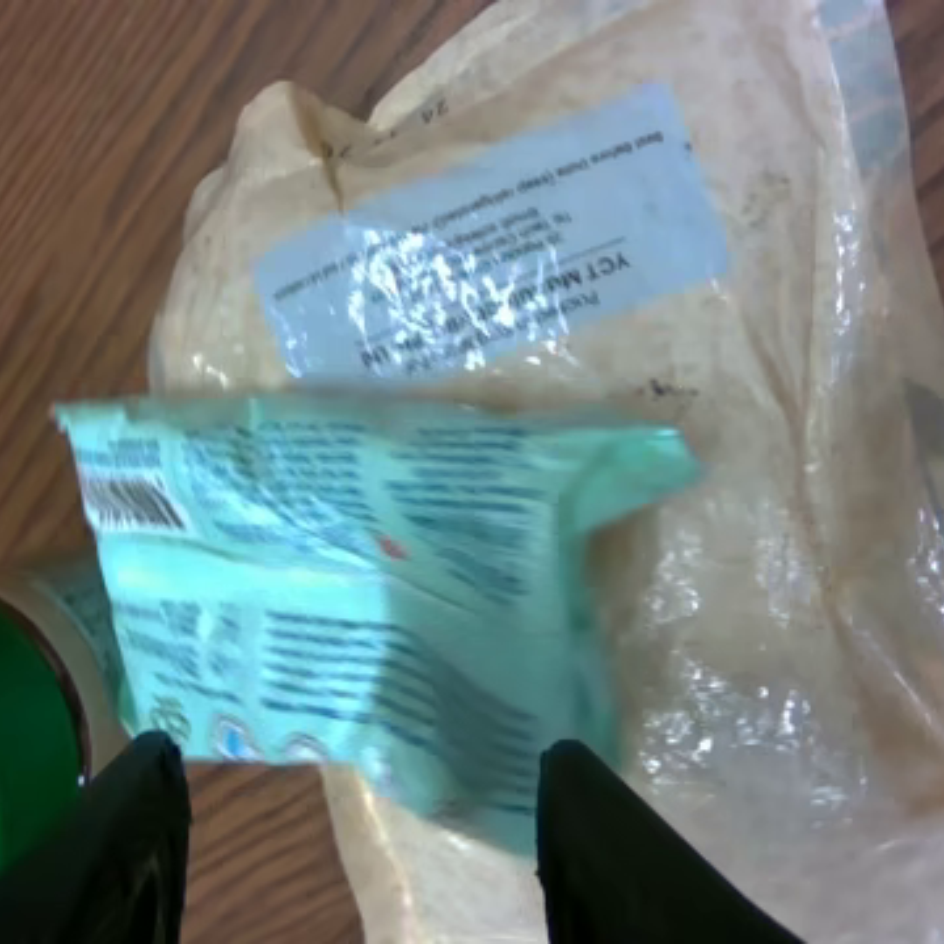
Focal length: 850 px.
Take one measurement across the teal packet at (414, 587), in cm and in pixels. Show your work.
True size ≈ 9.9 cm
Endpoints: (84, 496), (597, 638)
Apparent size = sqrt((597 - 84)^2 + (638 - 496)^2) = 532 px
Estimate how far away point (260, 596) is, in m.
0.151
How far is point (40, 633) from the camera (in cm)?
17.6
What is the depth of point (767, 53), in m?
0.133
